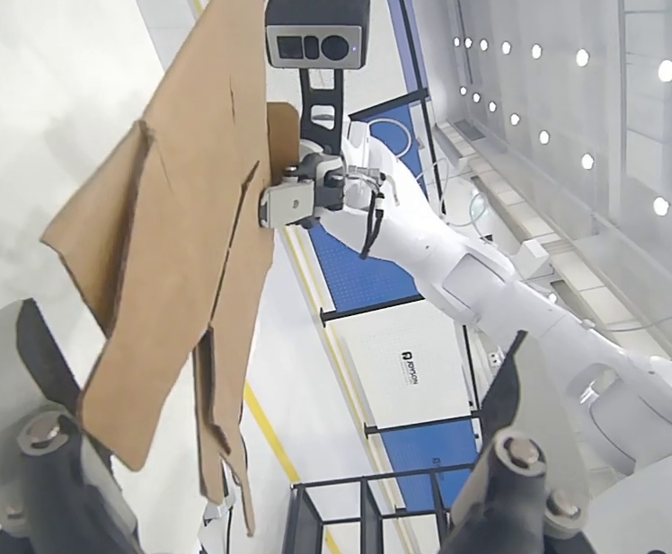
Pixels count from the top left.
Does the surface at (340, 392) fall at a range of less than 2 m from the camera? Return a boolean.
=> False
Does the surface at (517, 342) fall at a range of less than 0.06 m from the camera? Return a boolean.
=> False
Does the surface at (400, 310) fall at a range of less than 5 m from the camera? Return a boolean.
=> True
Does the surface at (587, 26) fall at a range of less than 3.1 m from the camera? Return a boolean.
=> False
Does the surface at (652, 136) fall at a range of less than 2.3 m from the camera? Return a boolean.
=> False
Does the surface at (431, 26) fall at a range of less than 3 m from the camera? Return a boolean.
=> False
